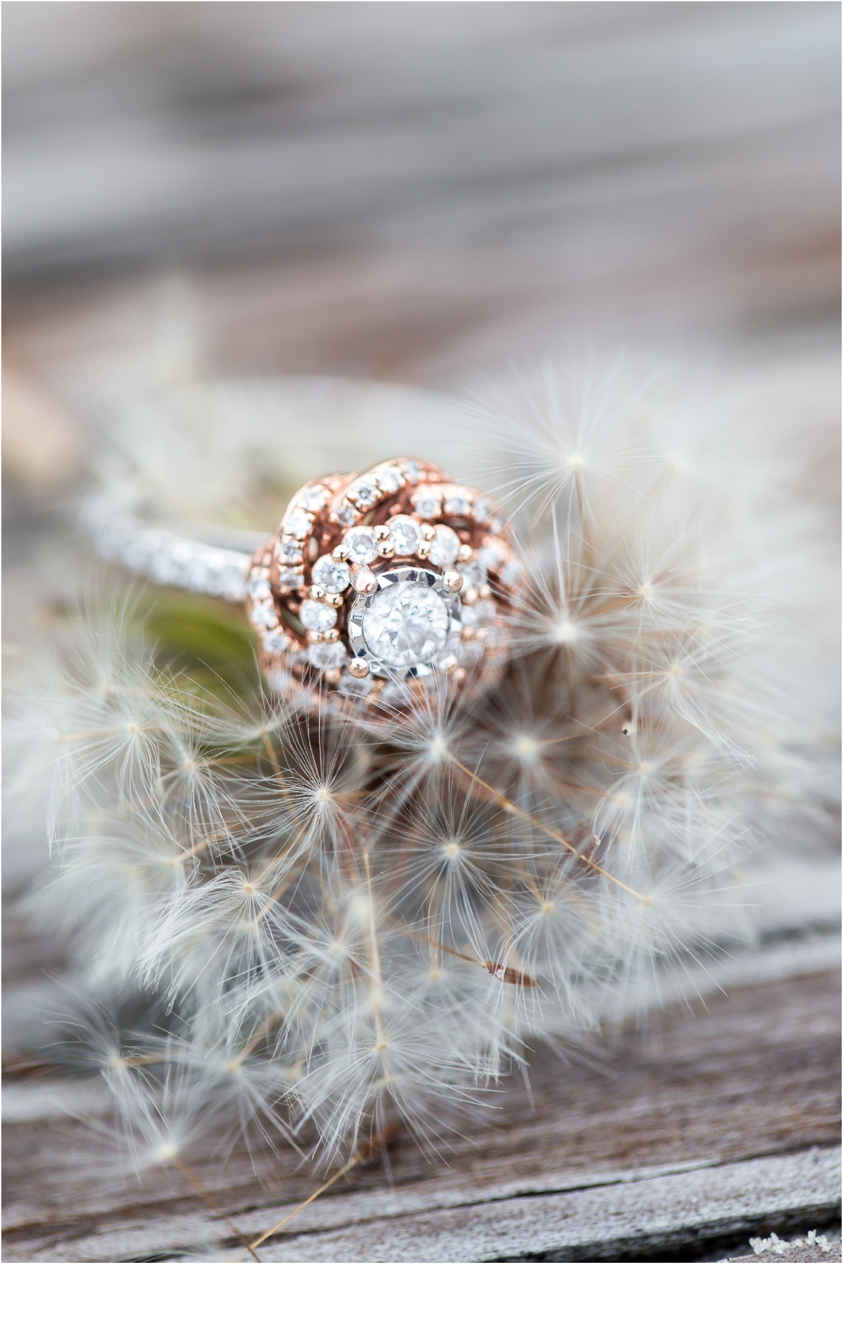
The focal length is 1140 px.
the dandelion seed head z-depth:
4.9 centimetres
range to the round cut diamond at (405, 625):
4.9 centimetres
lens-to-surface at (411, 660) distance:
4.9 centimetres
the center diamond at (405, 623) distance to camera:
4.9 centimetres
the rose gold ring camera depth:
4.9 centimetres
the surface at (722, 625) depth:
5.1 centimetres
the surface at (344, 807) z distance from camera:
4.9 centimetres
